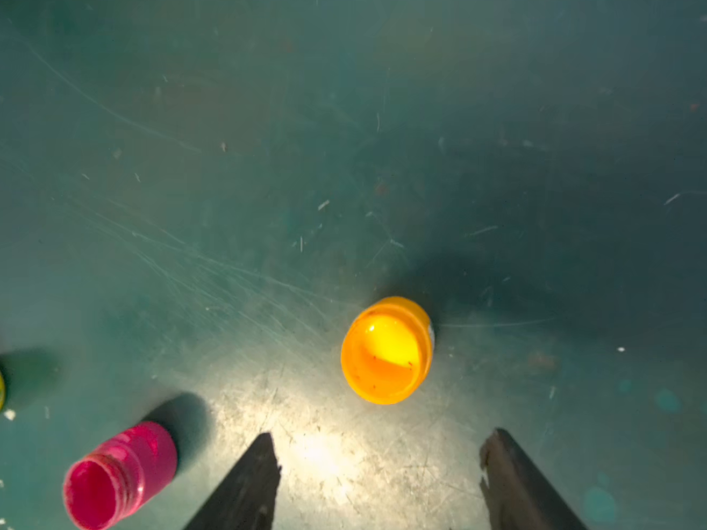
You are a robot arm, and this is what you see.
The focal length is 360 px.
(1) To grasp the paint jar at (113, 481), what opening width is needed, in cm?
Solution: Maybe 3.2 cm.
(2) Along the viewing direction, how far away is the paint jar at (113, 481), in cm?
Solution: The camera is 15.7 cm from the paint jar at (113, 481).
